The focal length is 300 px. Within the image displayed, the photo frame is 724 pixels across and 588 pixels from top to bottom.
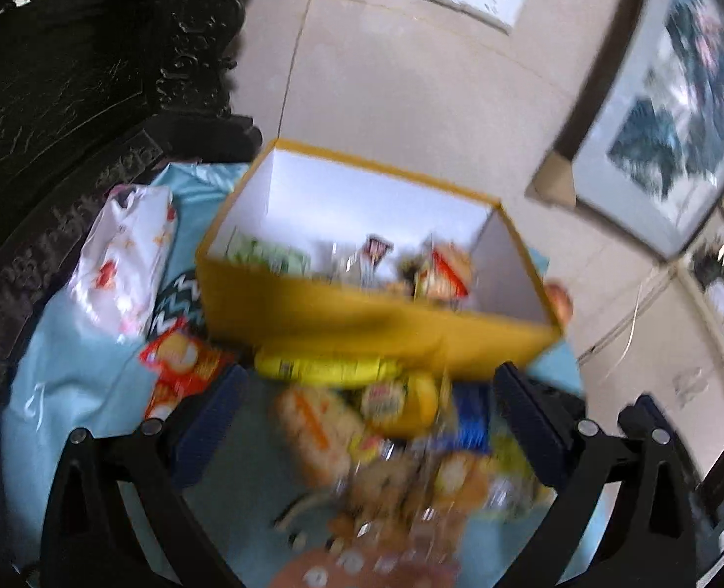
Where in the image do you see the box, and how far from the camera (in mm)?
(368,319), 216 mm

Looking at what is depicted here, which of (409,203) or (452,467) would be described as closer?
(452,467)

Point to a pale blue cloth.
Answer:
(73, 383)

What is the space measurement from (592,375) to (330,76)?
4.504ft

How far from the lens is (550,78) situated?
1.091 ft

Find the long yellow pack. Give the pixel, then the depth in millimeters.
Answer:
[319,366], 243 millimeters

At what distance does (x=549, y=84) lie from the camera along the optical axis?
0.34 metres

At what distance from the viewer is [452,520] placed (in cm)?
18.4

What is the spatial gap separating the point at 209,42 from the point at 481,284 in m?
0.51

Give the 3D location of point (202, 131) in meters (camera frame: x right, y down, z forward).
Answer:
(-0.235, -0.234, 0.354)

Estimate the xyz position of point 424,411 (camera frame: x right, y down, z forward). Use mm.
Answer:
(46, 88, 211)

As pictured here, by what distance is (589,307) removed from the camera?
2.533ft

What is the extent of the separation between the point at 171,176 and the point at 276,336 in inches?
11.63

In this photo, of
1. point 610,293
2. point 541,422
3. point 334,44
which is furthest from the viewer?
point 610,293

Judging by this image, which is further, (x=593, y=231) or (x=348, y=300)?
(x=593, y=231)

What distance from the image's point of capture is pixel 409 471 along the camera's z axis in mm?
201

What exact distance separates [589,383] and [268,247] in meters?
1.34

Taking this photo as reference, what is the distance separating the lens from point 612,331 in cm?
88.5

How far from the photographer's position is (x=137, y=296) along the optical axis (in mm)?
235

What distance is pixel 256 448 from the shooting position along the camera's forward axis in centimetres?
21.7
